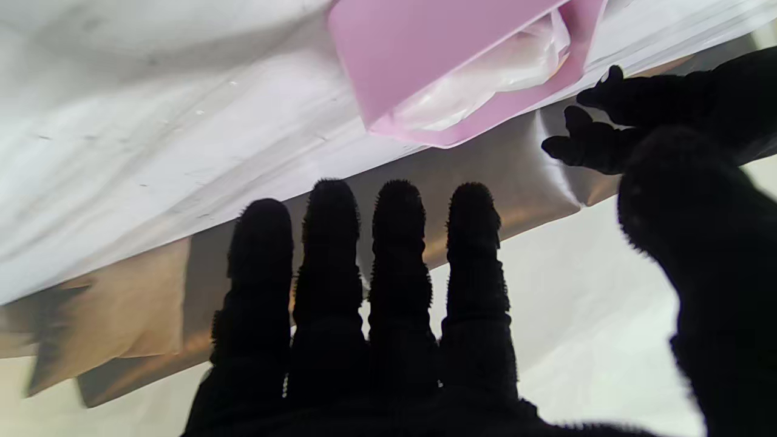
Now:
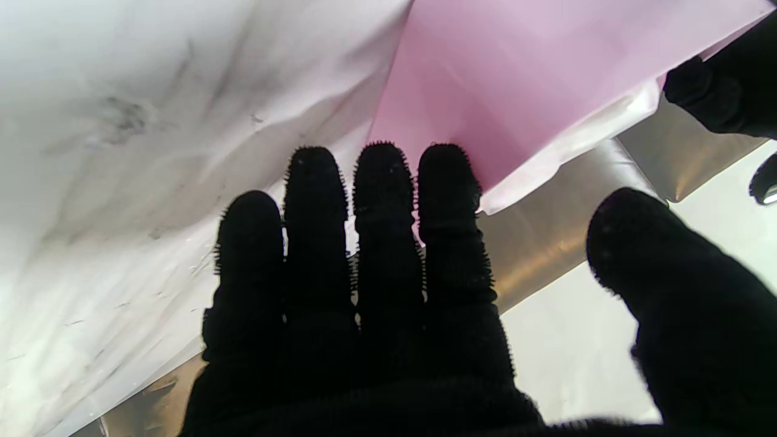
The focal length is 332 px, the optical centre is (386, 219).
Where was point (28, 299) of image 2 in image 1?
[18, 78]
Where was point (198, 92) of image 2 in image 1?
out of view
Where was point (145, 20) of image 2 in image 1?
out of view
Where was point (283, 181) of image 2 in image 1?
[274, 53]
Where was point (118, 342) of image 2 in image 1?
[62, 192]
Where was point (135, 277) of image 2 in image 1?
[113, 105]
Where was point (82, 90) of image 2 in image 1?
out of view
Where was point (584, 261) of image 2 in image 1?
[505, 239]
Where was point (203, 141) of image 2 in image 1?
out of view
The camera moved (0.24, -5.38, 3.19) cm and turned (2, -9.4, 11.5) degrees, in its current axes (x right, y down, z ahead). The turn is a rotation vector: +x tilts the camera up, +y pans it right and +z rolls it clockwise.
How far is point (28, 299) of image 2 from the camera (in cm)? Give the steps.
Same point in image 1: (18, 78)
Lens distortion: too large to triangulate
Depth ≈ 12.4 cm
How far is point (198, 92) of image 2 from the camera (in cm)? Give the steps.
Same point in image 1: out of view, so can't triangulate
Depth ≈ 8.7 cm
